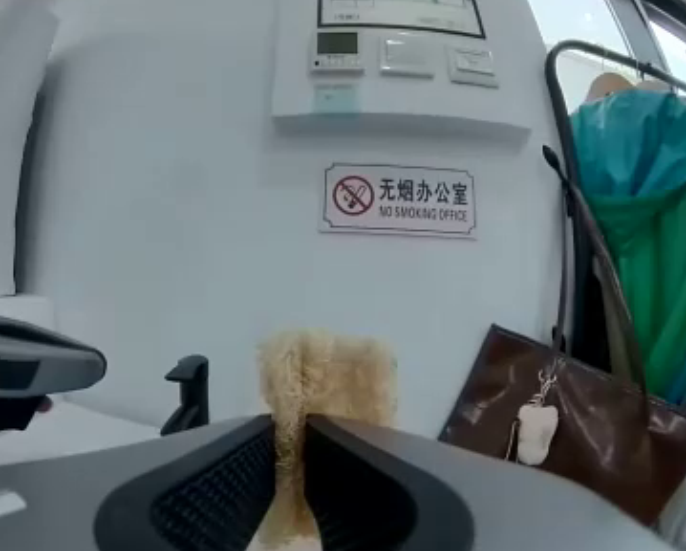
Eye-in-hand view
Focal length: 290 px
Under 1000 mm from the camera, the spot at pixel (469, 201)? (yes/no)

Yes

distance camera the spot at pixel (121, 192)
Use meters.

Depth: 0.442 m.

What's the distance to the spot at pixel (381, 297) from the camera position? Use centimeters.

It's about 45.9 cm away.

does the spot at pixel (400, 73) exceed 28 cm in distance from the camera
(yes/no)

Yes

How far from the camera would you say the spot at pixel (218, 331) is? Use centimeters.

45.2 cm from the camera.

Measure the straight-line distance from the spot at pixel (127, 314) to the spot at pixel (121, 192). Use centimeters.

About 23.8 cm, straight-line.

